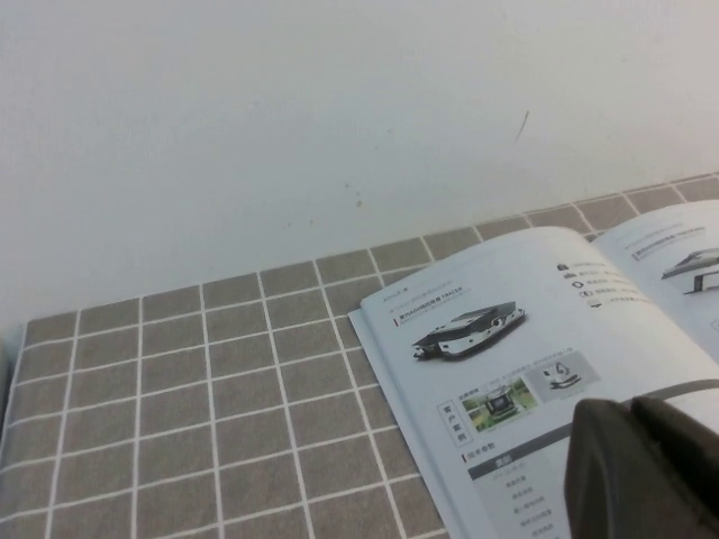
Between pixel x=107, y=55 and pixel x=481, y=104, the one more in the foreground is pixel x=107, y=55.
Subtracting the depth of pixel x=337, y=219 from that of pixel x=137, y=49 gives -13.8 centimeters.
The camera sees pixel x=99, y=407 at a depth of 48.7 centimeters.
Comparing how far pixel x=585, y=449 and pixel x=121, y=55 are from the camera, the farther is pixel x=121, y=55.
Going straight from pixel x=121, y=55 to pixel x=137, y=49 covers 1.1 centimeters.
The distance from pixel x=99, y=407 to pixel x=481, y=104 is 36.4 centimeters.
